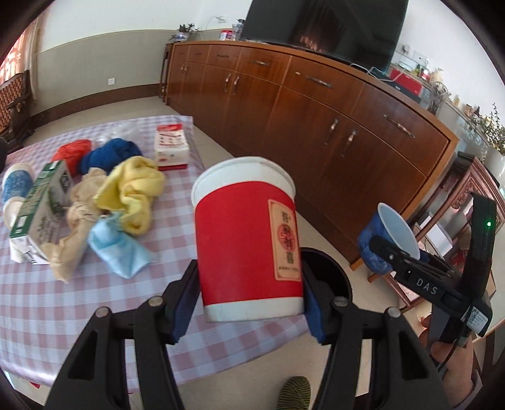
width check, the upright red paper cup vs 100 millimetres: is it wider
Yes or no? No.
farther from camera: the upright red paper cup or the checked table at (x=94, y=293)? The checked table.
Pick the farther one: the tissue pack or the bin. The bin.
